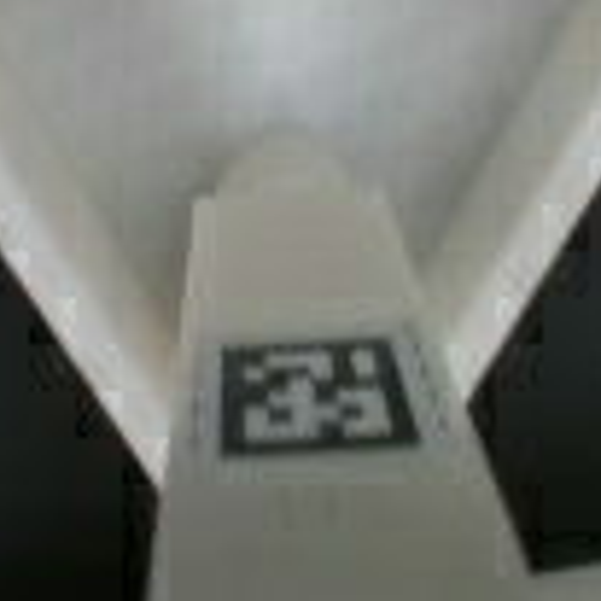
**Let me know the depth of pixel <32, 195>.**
159 mm

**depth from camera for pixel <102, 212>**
178 mm

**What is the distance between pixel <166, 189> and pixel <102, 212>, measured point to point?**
13 mm

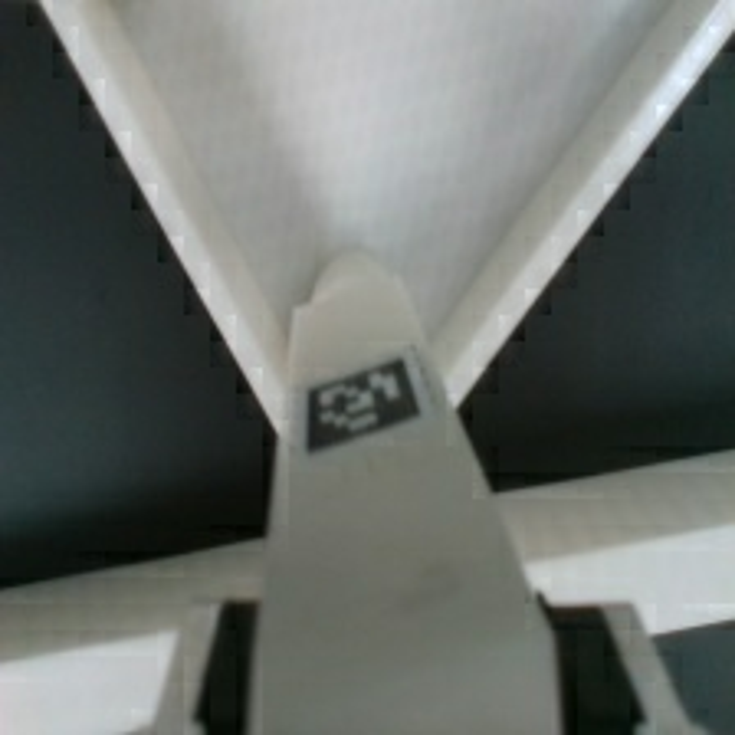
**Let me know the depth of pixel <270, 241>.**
177 mm

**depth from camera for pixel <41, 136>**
172 mm

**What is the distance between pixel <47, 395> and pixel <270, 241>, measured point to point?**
88 mm

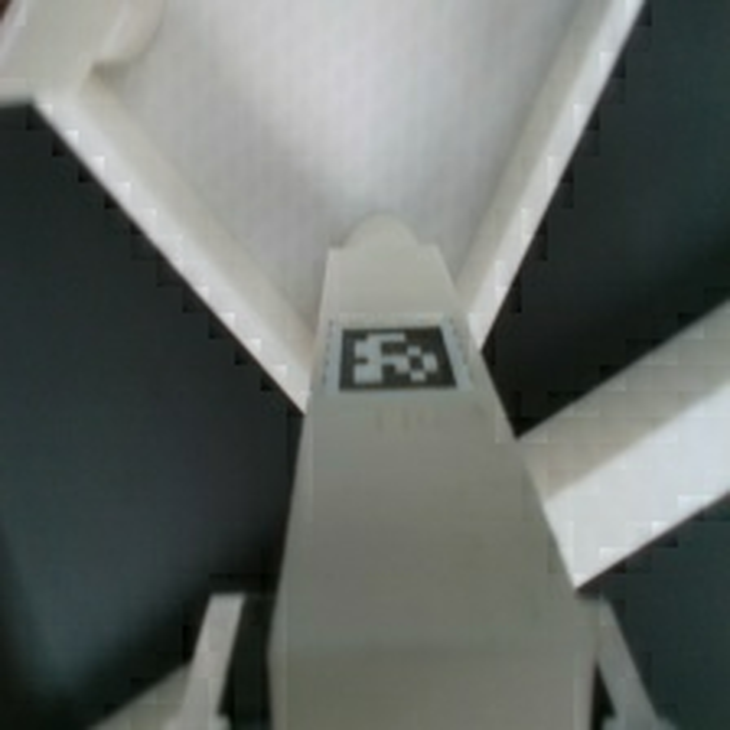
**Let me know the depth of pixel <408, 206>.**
175 mm

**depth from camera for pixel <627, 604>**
204 mm

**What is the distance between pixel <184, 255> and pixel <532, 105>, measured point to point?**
115 mm

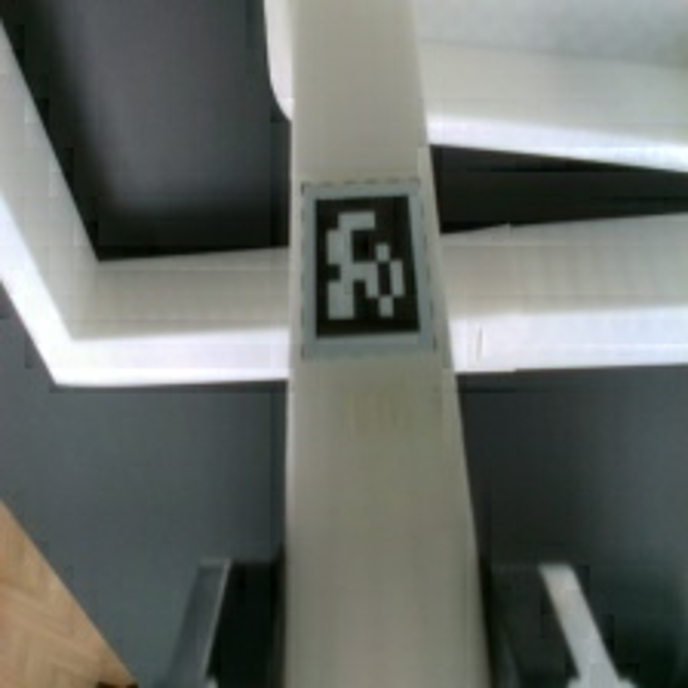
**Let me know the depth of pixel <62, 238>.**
225 mm

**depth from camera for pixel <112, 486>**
350 mm

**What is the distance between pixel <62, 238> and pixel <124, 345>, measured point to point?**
39 mm

